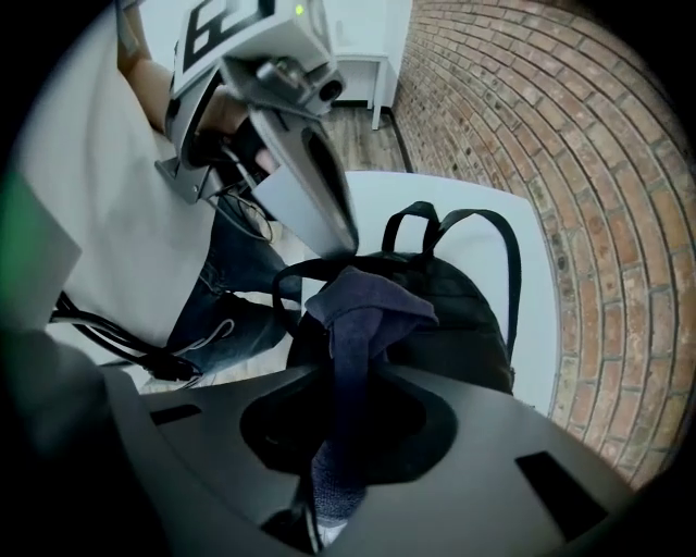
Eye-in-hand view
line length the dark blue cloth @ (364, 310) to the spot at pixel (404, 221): 9.0 inches
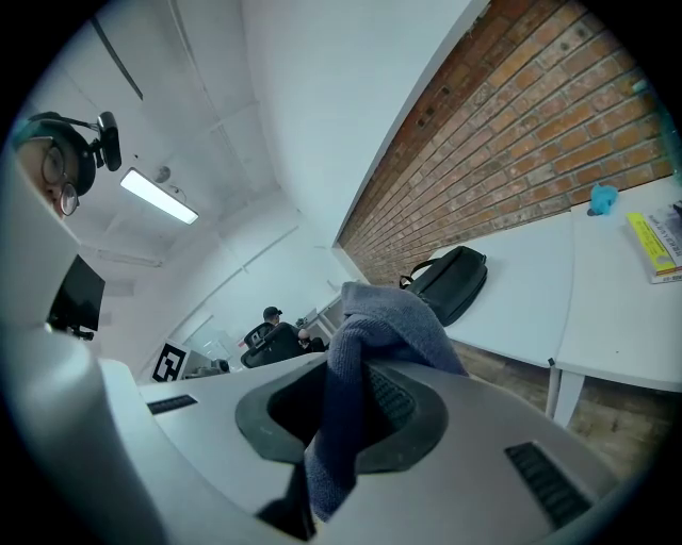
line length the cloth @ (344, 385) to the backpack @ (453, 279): 18.6 inches
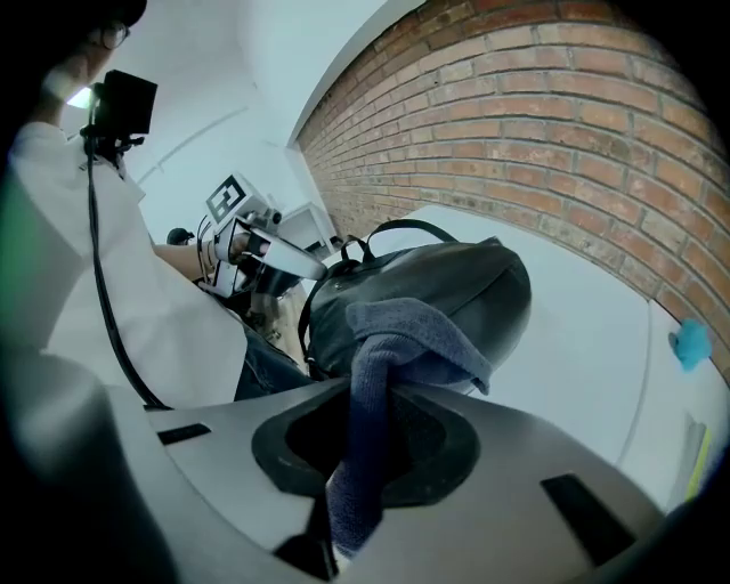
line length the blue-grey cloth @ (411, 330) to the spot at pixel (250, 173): 99.3 inches
